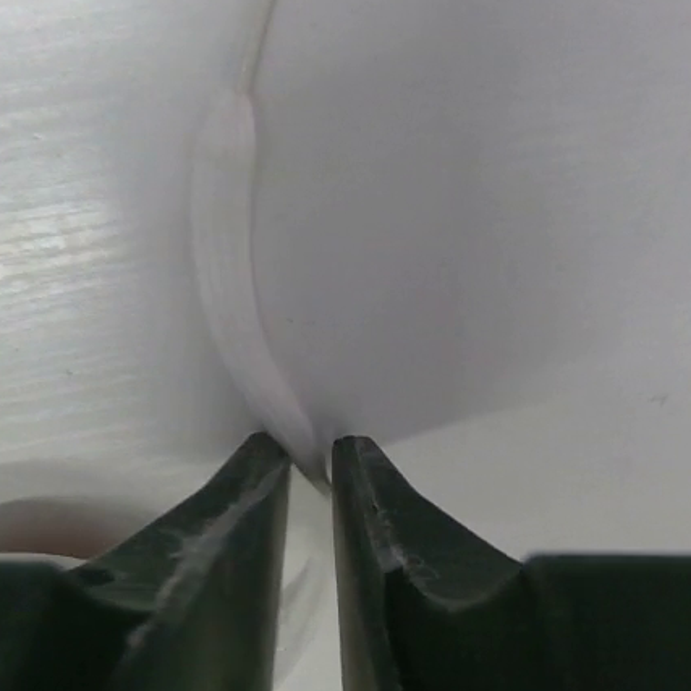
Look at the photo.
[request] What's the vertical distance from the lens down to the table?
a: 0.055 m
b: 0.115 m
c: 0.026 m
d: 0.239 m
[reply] b
